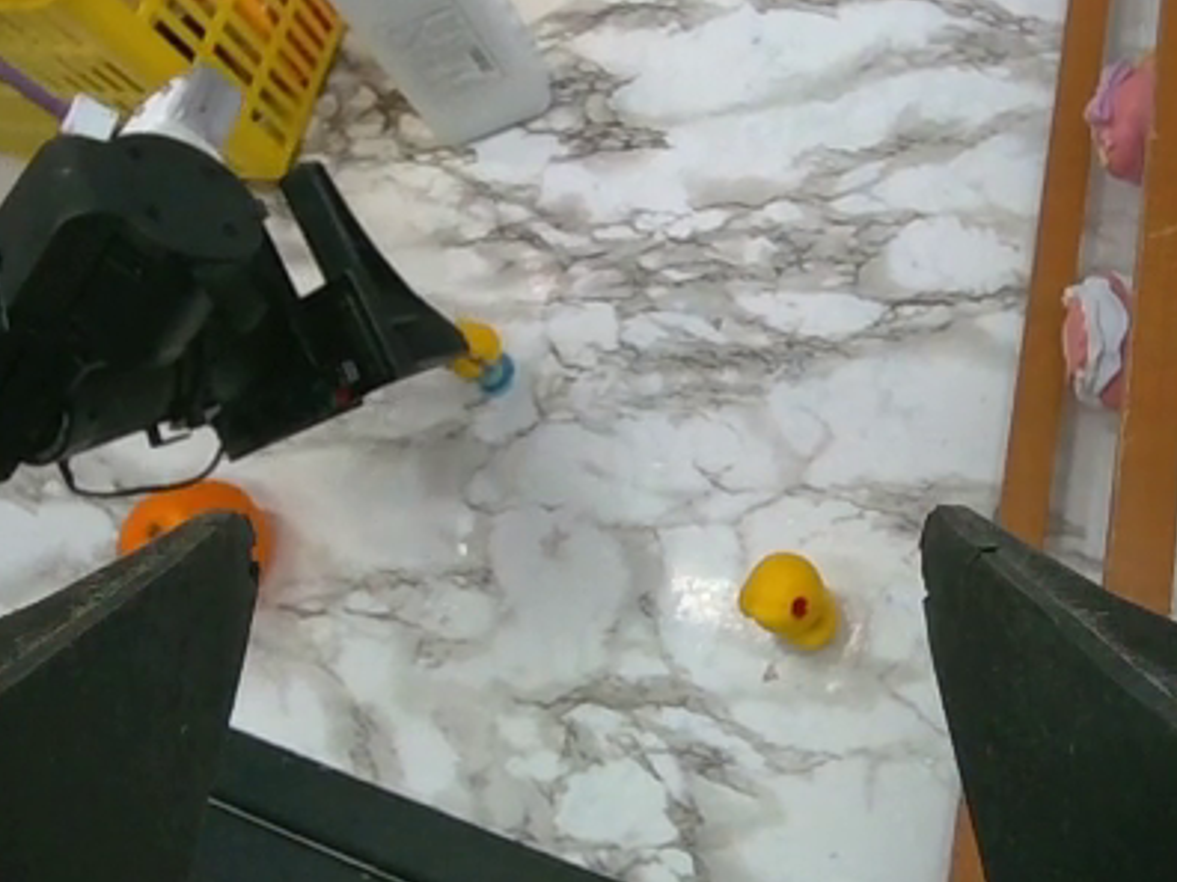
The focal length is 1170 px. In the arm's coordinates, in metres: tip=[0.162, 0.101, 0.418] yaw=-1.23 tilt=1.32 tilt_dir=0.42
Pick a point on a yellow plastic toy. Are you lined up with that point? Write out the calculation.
Yellow plastic toy: at (789, 601)
Where the gripper would land, going straight down: (901, 806)
Gap right in the picture ≈ -0.033 m
Gap up in the picture ≈ 0.080 m
Picture right, in the arm's axes = (cos(yaw), sin(yaw)) = (cos(-1.23), sin(-1.23)) = (0.334, -0.942)
Picture up, in the arm's axes = (-sin(yaw), cos(yaw)) = (0.942, 0.334)
Move = gap right × picture right + gap up × picture up = -0.033 × (0.334, -0.942) + 0.080 × (0.942, 0.334) = (0.064, 0.058) m
Target = tip + move = (0.162, 0.101) + (0.064, 0.058) = (0.226, 0.159) m
Length of the move = √(0.064² + 0.058²) = 0.086 m
Lined up (within 0.02 m)? 0.086 ≥ 0.02, so no
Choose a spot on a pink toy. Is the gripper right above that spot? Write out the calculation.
Pink toy: at (1119, 117)
Where the gripper would land, going straight down: (901, 806)
Gap right in the picture ≈ 0.133 m
Gap up in the picture ≈ 0.276 m
Picture right, in the arm's axes = (cos(yaw), sin(yaw)) = (cos(-1.23), sin(-1.23)) = (0.334, -0.942)
Picture up, in the arm's axes = (-sin(yaw), cos(yaw)) = (0.942, 0.334)
Move = gap right × picture right + gap up × picture up = 0.133 × (0.334, -0.942) + 0.276 × (0.942, 0.334) = (0.304, -0.033) m
Target = tip + move = (0.162, 0.101) + (0.304, -0.033) = (0.466, 0.068) m
Length of the move = √(0.304² + (-0.033)²) = 0.306 m
Lined up (within 0.02 m)? 0.306 ≥ 0.02, so no
